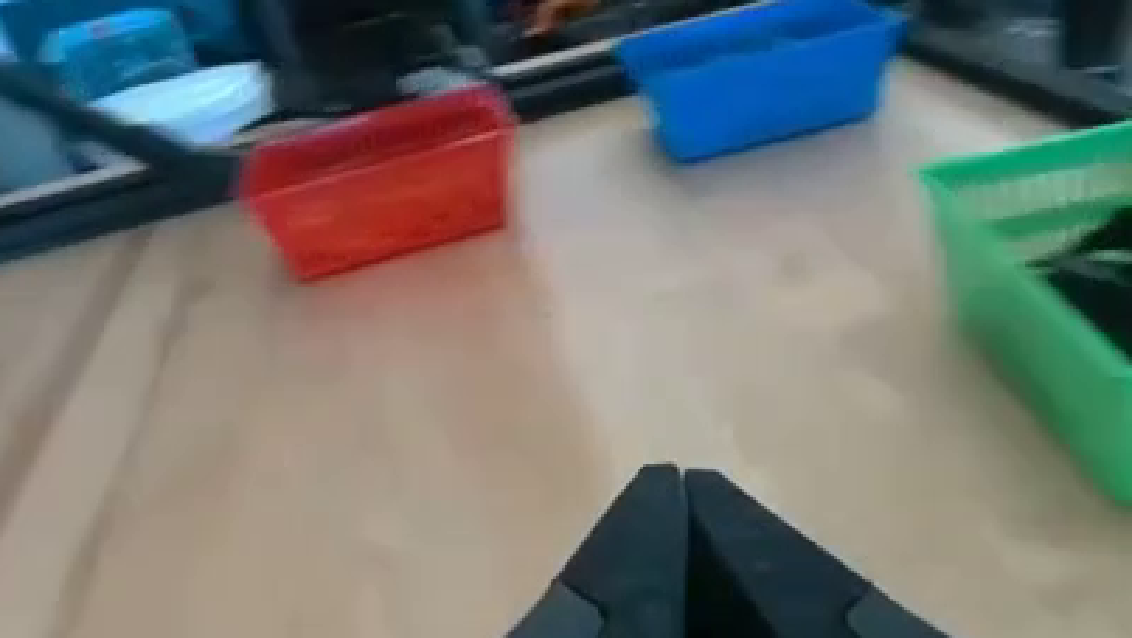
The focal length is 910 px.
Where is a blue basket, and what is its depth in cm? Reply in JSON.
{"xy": [762, 74], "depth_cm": 52.2}
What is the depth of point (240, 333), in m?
0.471
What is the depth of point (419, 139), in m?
0.570
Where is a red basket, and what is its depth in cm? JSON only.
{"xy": [383, 186], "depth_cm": 48.6}
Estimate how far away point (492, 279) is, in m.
0.471
